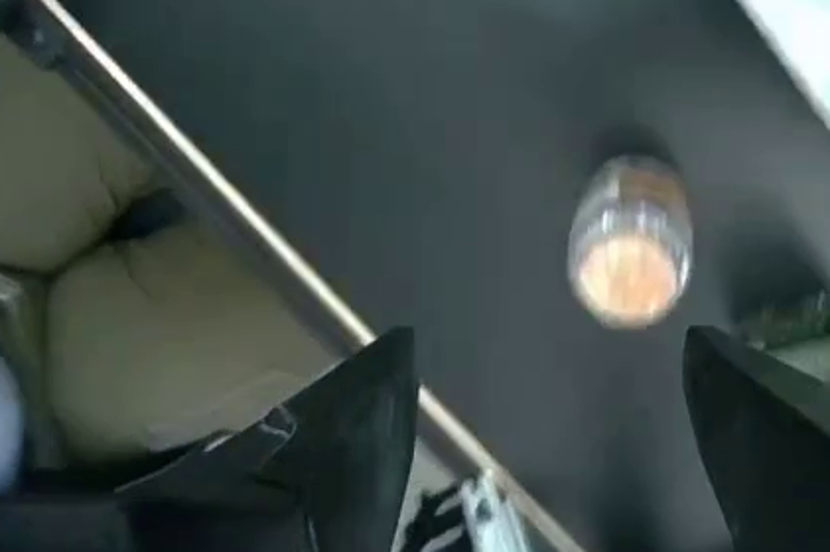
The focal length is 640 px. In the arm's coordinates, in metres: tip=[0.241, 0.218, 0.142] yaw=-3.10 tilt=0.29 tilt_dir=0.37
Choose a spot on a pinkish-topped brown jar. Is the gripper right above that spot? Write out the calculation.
Pinkish-topped brown jar: pixel (629, 263)
Where the gripper would land: (642, 129)
Offset right in the picture ≈ 0.004 m
Offset up in the picture ≈ -0.024 m
Picture right, in the arm's axes = (cos(yaw), sin(yaw)) = (cos(-3.10), sin(-3.10)) = (-0.999, -0.042)
Picture up, in the arm's axes = (-sin(yaw), cos(yaw)) = (0.042, -0.999)
Move = offset right * picture right + offset up * picture up = 0.004 * (-0.999, -0.042) + (-0.024) * (0.042, -0.999) = (-0.005, 0.024) m
New position = tip + move = (0.241, 0.218) + (-0.005, 0.024) = (0.236, 0.242) m
Distance to move = sqrt((-0.005)^2 + 0.024^2) = 0.025 m
Lined up (within 0.02 m)? 0.025 >= 0.02, so no
